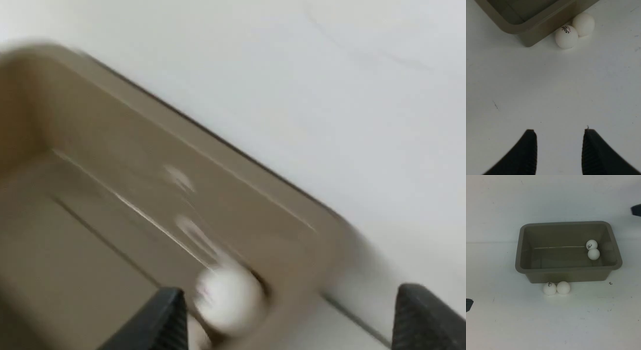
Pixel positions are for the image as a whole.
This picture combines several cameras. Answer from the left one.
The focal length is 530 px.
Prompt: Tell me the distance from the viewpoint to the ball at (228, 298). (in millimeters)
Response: Around 313 mm

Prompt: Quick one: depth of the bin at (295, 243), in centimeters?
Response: Around 29.5 cm

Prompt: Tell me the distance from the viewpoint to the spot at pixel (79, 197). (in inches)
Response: Around 16.3 in

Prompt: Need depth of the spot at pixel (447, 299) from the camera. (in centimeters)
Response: Around 27.5 cm

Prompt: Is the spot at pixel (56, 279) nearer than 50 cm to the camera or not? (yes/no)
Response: Yes

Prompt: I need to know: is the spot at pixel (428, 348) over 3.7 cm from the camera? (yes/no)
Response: Yes

